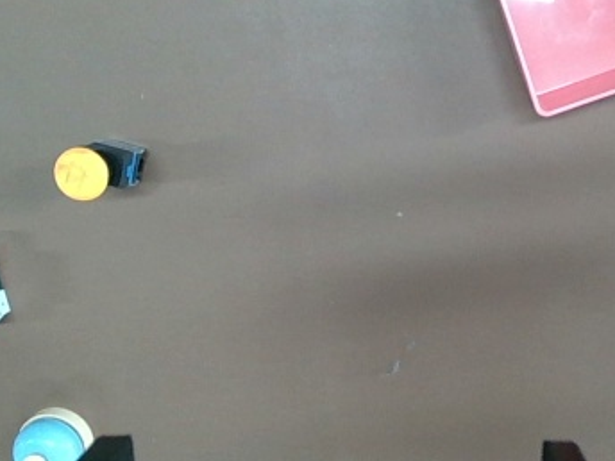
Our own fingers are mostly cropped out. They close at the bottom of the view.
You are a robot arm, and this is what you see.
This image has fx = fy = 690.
Say the move that gets the fingers lined up with the yellow button located at 83,172.
1) right: 20.7 cm; up: 4.5 cm
2) left: 20.7 cm; up: 4.5 cm
3) left: 20.7 cm; down: 4.5 cm
4) right: 20.7 cm; down: 4.5 cm
2

Is the yellow button located at 83,172 beyond where the jaws end up after a 20 cm advance along their pointing direction?
1) No
2) Yes
2

